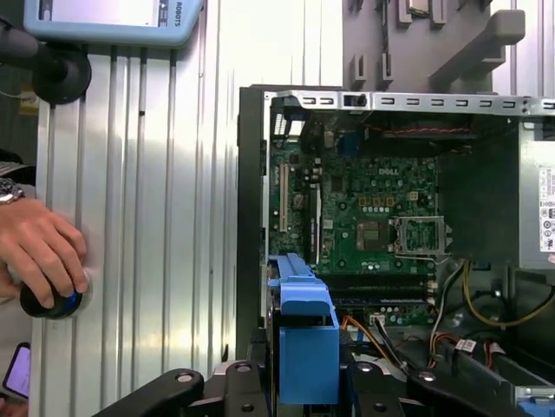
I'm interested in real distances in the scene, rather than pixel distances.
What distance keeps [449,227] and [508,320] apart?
6.20 inches

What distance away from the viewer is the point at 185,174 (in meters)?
0.465

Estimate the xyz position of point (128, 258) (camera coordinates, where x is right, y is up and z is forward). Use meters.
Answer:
(-0.197, -0.061, 0.459)

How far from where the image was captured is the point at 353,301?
43.7 cm

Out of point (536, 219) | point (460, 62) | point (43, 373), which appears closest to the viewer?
point (536, 219)

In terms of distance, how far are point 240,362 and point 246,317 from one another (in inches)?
6.80

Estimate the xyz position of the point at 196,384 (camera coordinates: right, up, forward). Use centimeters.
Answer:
(-2.4, -5.3, 10.6)

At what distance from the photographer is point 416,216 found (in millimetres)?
448

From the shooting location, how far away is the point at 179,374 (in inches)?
4.34

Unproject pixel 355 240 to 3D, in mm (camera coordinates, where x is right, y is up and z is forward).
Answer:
(105, -36, 449)

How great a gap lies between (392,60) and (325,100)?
23.9 centimetres

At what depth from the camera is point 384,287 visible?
1.452 ft

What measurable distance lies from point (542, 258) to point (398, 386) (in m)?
0.287

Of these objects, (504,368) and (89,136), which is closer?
(504,368)

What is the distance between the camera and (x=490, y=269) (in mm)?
465

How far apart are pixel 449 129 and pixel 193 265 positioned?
341 millimetres

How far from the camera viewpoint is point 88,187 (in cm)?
46.1

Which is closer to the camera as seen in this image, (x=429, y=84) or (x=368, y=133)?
(x=368, y=133)

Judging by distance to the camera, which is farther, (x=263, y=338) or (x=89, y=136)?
(x=89, y=136)

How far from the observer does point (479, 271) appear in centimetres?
46.4

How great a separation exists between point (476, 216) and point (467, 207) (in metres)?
0.019

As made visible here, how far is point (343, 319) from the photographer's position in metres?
0.419

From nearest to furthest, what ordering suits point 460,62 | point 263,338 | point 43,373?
1. point 263,338
2. point 460,62
3. point 43,373
